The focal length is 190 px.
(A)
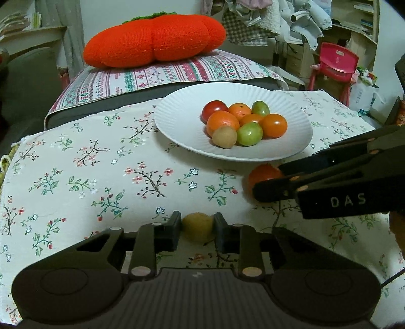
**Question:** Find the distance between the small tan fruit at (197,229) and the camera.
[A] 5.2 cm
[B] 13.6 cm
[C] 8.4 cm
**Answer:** B

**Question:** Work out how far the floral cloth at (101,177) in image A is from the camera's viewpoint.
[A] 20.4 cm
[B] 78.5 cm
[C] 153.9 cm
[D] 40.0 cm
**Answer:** A

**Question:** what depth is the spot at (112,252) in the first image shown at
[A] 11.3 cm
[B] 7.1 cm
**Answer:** B

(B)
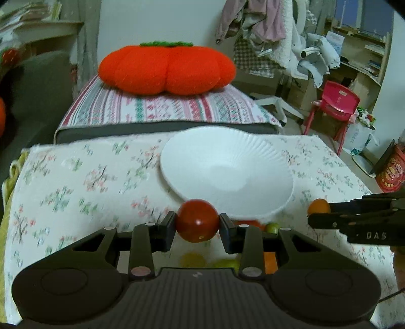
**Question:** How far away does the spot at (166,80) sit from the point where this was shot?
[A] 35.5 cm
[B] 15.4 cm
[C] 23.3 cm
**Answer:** A

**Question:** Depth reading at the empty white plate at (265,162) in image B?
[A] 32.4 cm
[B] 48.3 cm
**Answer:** A

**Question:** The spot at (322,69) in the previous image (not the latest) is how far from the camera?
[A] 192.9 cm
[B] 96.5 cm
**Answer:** B

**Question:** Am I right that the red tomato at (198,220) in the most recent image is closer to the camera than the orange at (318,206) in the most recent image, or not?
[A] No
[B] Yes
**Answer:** B

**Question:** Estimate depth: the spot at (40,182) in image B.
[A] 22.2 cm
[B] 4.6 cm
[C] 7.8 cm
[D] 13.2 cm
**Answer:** A

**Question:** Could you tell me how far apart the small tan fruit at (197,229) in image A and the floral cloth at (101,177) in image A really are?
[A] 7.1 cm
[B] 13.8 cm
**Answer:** B

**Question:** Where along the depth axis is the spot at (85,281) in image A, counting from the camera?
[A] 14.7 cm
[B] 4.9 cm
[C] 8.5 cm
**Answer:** B

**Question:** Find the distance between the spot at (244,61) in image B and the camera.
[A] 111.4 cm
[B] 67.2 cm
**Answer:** A

